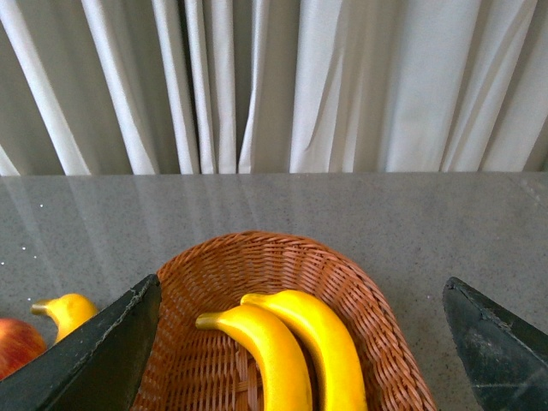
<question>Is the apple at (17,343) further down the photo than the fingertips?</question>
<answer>Yes.</answer>
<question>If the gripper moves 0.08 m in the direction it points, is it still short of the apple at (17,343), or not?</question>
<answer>yes</answer>
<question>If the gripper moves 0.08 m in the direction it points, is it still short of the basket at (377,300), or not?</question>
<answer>yes</answer>
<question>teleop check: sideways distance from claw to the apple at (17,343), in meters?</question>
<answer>That's 0.225 m left.</answer>
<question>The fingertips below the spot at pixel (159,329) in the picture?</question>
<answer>No.</answer>
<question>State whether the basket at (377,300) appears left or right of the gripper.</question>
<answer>Right, as far as I can tell.</answer>
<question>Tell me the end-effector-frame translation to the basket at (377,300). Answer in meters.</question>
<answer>Go 0.086 m right, 0.159 m down and 0.154 m forward.</answer>
